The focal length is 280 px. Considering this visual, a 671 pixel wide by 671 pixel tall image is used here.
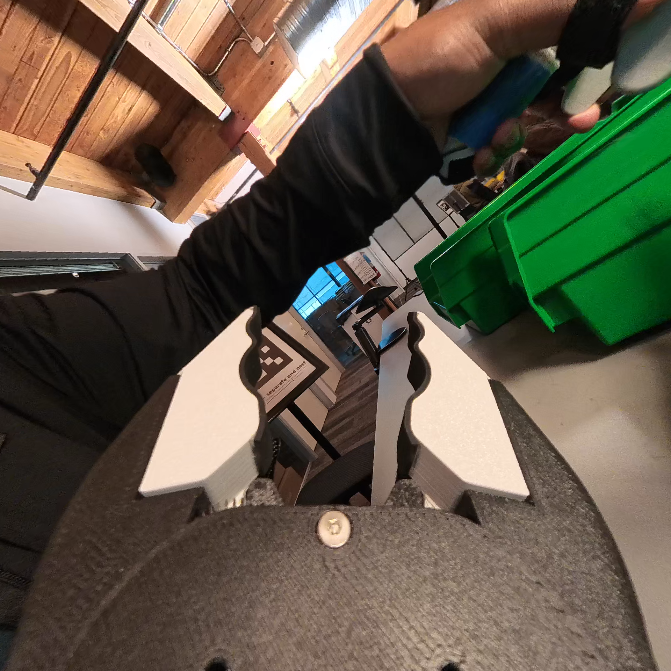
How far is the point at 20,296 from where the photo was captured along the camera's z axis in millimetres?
263

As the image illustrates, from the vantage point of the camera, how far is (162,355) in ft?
0.914

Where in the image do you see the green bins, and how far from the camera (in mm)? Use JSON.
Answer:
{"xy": [599, 272], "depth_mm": 141}

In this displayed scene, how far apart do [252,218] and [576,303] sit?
23.4 centimetres

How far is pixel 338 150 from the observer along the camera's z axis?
0.641 ft

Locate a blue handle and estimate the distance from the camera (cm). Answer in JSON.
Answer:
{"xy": [501, 98], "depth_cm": 17.4}

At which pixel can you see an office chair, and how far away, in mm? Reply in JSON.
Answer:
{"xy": [376, 299], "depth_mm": 721}

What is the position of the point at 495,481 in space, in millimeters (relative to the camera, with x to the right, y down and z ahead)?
(36, 33, 63)

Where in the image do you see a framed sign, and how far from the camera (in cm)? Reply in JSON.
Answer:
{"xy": [290, 374], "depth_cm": 73.7}

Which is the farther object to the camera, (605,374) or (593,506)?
(605,374)

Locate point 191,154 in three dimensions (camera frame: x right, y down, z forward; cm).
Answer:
(-156.2, -196.4, 305.7)

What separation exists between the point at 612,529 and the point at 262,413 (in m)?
0.141

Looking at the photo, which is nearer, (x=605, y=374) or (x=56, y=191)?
(x=605, y=374)

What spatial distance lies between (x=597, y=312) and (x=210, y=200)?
198.61 inches

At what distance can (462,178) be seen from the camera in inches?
8.94

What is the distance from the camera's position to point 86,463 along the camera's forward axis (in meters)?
0.219

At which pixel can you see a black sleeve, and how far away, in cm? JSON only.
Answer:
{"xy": [290, 199], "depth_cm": 22.5}

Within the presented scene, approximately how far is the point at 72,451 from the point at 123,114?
3.547 m

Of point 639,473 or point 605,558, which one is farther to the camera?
point 639,473

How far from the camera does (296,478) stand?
91.15 inches

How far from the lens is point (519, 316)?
291 millimetres

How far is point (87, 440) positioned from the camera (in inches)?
9.13
